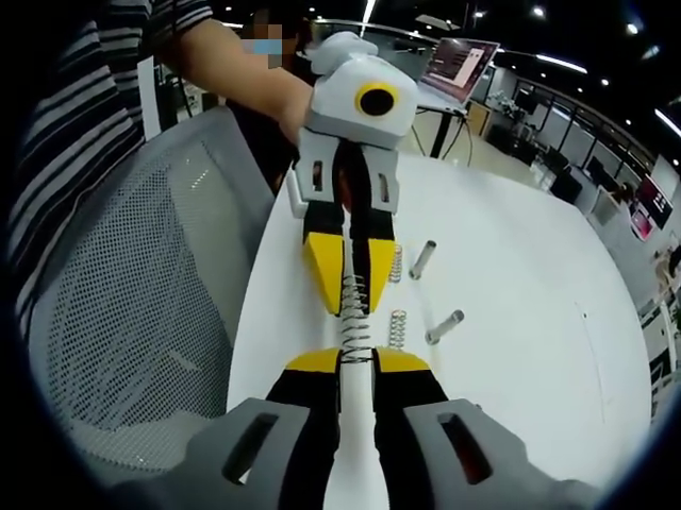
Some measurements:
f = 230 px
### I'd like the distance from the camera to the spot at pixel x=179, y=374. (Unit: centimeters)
14.9

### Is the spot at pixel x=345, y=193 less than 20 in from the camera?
Yes

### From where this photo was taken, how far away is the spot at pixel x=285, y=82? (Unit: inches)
7.2

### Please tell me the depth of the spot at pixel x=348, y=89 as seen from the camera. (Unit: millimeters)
115

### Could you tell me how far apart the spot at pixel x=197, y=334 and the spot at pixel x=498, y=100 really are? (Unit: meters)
5.814

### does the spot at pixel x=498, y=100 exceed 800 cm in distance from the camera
No

